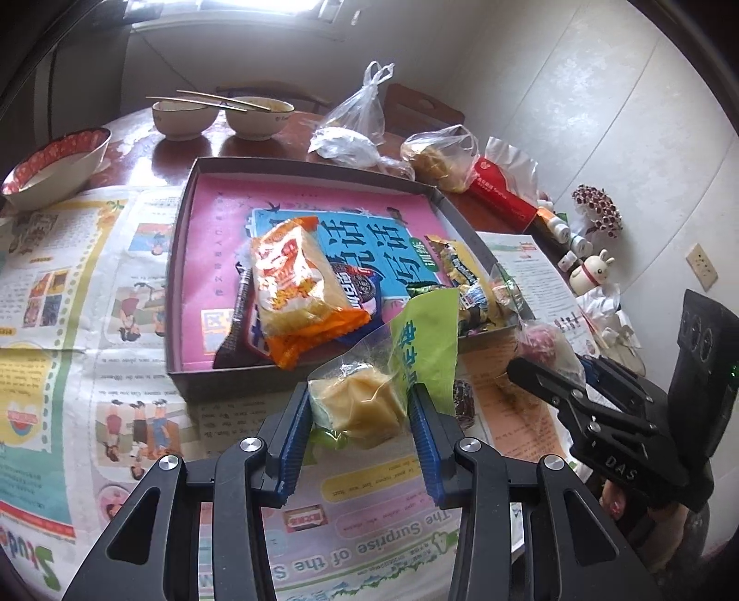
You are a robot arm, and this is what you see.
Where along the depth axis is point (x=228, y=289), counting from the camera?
0.178m

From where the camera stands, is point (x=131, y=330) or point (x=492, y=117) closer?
point (x=131, y=330)

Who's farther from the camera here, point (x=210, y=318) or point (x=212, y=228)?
point (x=212, y=228)

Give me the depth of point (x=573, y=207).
0.719m

